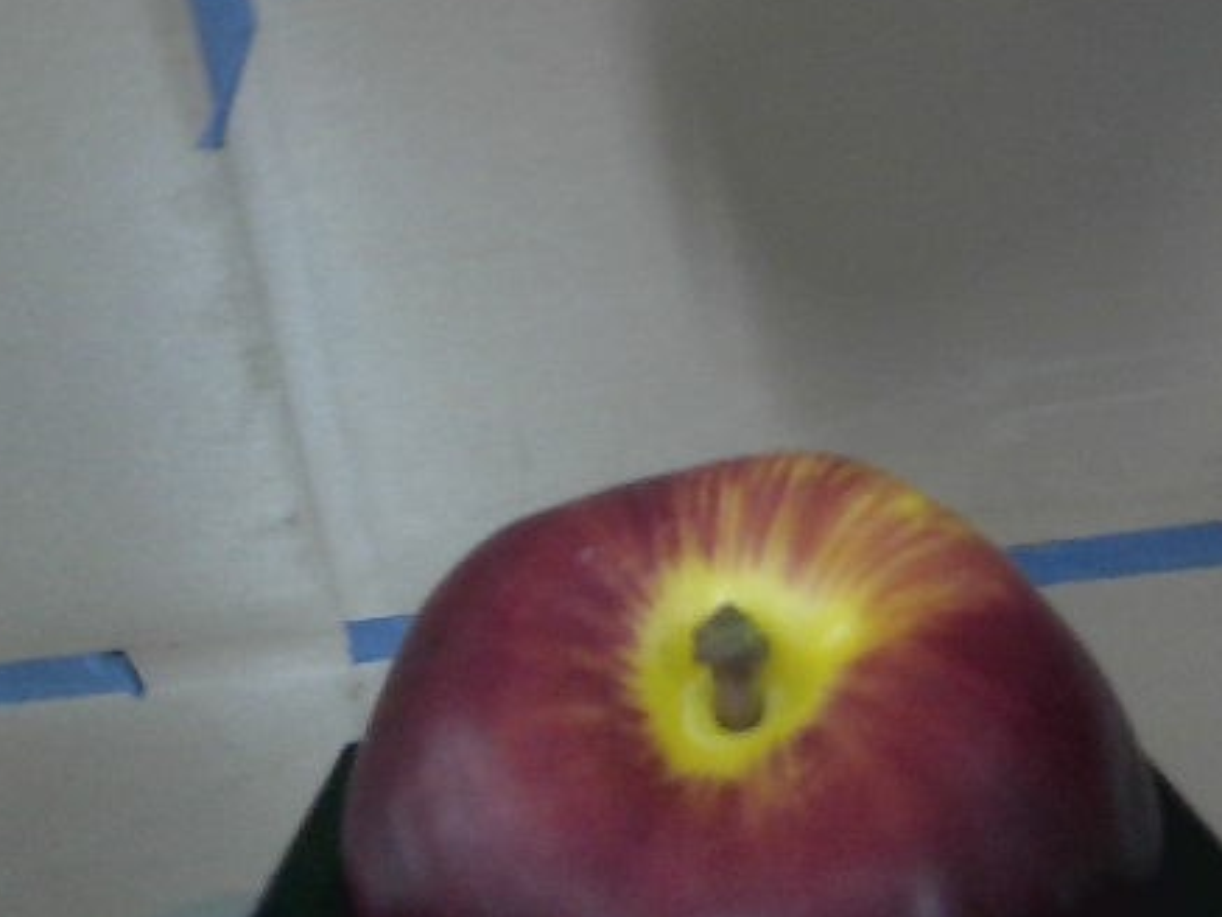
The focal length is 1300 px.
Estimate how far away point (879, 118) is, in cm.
20.8
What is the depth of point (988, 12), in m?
0.201
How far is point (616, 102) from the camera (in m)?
0.208
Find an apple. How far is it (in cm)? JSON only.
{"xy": [734, 722], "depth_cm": 11.0}
